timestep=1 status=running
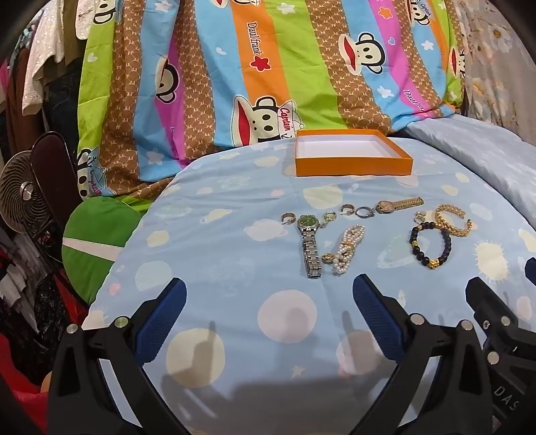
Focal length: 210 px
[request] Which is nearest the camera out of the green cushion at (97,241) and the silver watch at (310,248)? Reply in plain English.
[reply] The silver watch.
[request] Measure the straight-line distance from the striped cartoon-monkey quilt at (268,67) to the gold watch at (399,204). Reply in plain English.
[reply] Approximately 0.578 m.
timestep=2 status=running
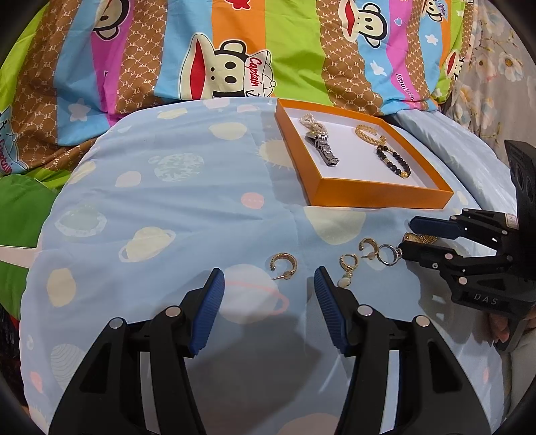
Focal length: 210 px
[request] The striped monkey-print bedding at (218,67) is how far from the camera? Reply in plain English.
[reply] 0.330 m, roughly.
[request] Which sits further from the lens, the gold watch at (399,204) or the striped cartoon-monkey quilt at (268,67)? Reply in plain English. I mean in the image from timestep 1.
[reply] The more distant is the striped cartoon-monkey quilt.
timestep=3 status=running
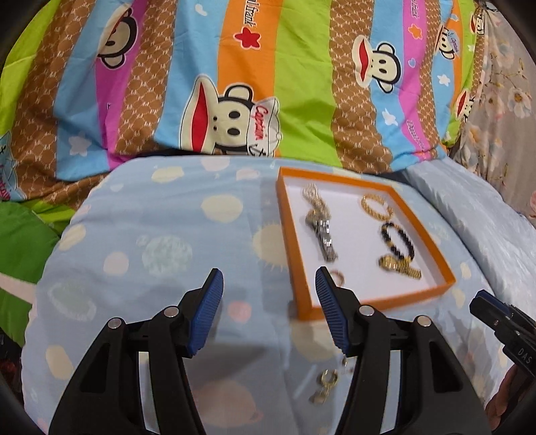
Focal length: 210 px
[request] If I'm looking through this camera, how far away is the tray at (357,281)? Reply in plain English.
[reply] That's 0.191 m.
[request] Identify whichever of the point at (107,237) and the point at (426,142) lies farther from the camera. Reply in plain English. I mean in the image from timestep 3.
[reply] The farther one is the point at (426,142).
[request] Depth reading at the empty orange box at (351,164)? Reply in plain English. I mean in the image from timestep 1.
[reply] I'd say 0.302 m.
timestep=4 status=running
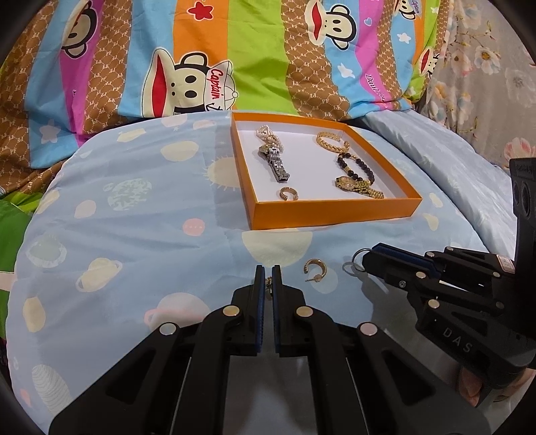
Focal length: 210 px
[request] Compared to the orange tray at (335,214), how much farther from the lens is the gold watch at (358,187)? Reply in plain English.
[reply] That's about 0.054 m.
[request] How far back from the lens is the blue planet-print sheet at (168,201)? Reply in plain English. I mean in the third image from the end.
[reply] The depth is 0.158 m.
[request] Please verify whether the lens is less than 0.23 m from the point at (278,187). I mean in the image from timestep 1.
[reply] no
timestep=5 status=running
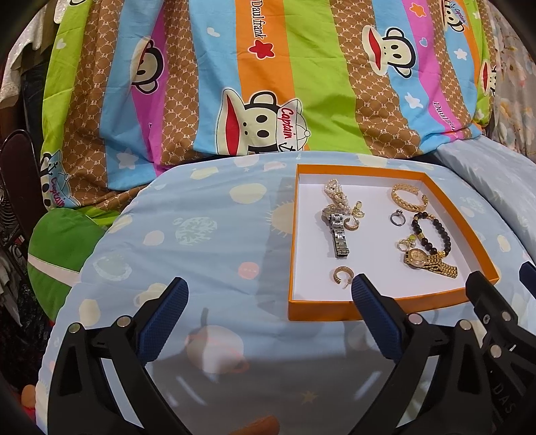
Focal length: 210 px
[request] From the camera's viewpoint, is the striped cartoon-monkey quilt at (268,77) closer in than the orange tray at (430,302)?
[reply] no
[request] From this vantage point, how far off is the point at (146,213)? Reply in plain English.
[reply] The camera is 0.263 m from the point at (146,213).
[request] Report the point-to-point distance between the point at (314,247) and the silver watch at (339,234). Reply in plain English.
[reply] Straight line: 0.029 m.
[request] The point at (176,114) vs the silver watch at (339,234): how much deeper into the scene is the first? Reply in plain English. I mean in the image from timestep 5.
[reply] It's 0.268 m deeper.
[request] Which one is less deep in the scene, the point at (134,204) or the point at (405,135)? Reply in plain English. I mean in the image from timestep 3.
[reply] That would be the point at (134,204).
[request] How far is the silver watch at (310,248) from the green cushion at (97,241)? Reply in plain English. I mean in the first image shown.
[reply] They're about 0.481 m apart.
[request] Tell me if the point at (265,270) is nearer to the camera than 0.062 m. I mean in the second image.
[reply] no
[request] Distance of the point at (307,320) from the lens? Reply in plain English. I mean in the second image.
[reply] Estimated at 0.112 m.
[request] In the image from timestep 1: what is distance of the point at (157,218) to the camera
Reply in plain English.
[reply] Maybe 0.291 m.
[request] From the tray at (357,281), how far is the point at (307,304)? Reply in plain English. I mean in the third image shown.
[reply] It comes to 0.081 m.
